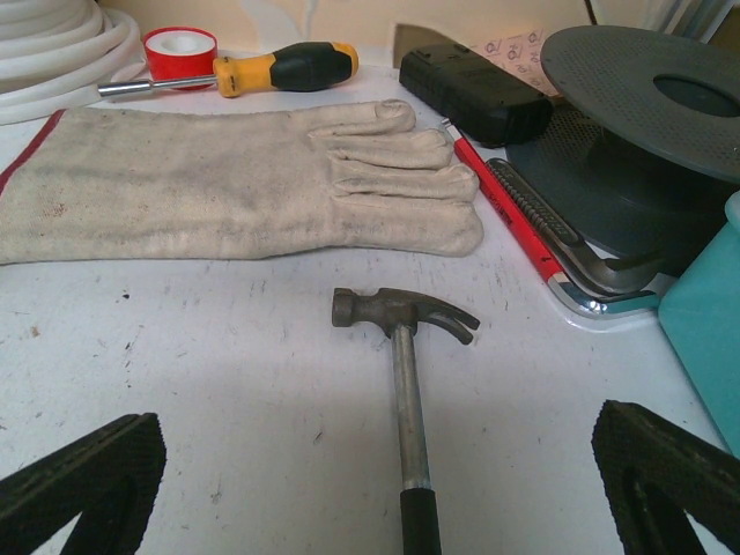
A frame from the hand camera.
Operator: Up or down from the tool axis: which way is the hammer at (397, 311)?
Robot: Down.
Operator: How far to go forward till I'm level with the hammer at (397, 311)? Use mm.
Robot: About 99 millimeters.
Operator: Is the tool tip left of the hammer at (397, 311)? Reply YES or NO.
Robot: YES.
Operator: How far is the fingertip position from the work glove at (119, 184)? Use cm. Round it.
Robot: About 20 centimeters.
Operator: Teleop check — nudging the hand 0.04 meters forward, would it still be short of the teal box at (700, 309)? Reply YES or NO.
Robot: YES.
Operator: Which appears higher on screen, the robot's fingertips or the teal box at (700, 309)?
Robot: The teal box at (700, 309).
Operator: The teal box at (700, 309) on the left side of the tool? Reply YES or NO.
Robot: NO.
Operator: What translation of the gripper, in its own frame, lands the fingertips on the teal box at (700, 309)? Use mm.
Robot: 148 millimeters to the right / 32 millimeters down / 105 millimeters forward.
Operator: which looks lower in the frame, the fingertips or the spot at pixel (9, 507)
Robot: The spot at pixel (9, 507).
